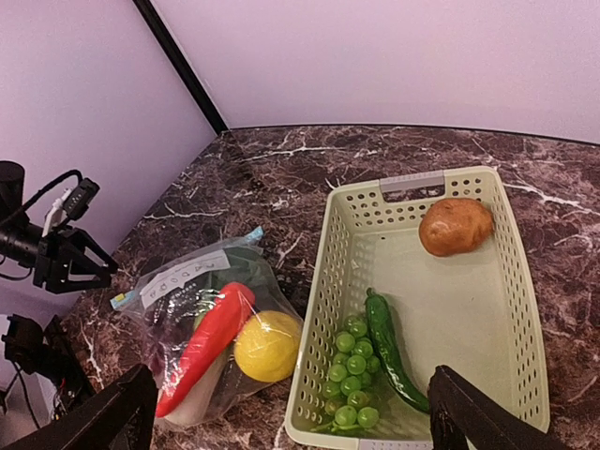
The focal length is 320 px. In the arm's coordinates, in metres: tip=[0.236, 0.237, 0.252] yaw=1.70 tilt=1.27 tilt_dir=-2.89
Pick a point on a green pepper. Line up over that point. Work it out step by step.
Green pepper: pixel (378, 309)
Spot straight below the gripper: (387, 448)
Offset right in the image ~ 0.012 m, after correcting for the viewing angle (in raw pixels, the point is left of the landing spot)
Offset up in the image ~ 0.141 m
Image right, in the arm's axes = (cos(yaw), sin(yaw)) = (cos(1.70), sin(1.70)) = (-0.129, 0.992)
Image up, in the arm's axes = (-sin(yaw), cos(yaw)) = (-0.992, -0.129)
Move = offset right * image right + offset up * image up = 0.012 * (-0.129, 0.992) + 0.141 * (-0.992, -0.129) = (-0.141, -0.006) m
Goal = tip + move = (0.236, 0.237) + (-0.141, -0.006) = (0.095, 0.231) m
Length of the move = sqrt((-0.141)**2 + (-0.006)**2) = 0.141 m
Lined up before the move (within 0.02 m)? 0.141 >= 0.02, so no
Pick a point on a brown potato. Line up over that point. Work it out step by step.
Brown potato: pixel (455, 225)
Spot straight below the gripper: (387, 448)
Offset right in the image ~ 0.119 m
Offset up in the image ~ 0.201 m
Image right, in the arm's axes = (cos(yaw), sin(yaw)) = (cos(1.70), sin(1.70)) = (-0.129, 0.992)
Image up, in the arm's axes = (-sin(yaw), cos(yaw)) = (-0.992, -0.129)
Move = offset right * image right + offset up * image up = 0.119 * (-0.129, 0.992) + 0.201 * (-0.992, -0.129) = (-0.215, 0.092) m
Goal = tip + move = (0.236, 0.237) + (-0.215, 0.092) = (0.021, 0.329) m
Length of the move = sqrt((-0.215)**2 + 0.092**2) = 0.234 m
Lined up before the move (within 0.02 m)? 0.234 >= 0.02, so no
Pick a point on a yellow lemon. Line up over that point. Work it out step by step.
Yellow lemon: pixel (265, 351)
Spot straight below the gripper: (387, 448)
Offset right in the image ~ -0.100 m
Offset up in the image ~ 0.100 m
Image right, in the arm's axes = (cos(yaw), sin(yaw)) = (cos(1.70), sin(1.70)) = (-0.129, 0.992)
Image up, in the arm's axes = (-sin(yaw), cos(yaw)) = (-0.992, -0.129)
Move = offset right * image right + offset up * image up = -0.100 * (-0.129, 0.992) + 0.100 * (-0.992, -0.129) = (-0.086, -0.112) m
Goal = tip + move = (0.236, 0.237) + (-0.086, -0.112) = (0.150, 0.125) m
Length of the move = sqrt((-0.086)**2 + (-0.112)**2) = 0.141 m
Lined up before the move (within 0.02 m)? 0.141 >= 0.02, so no
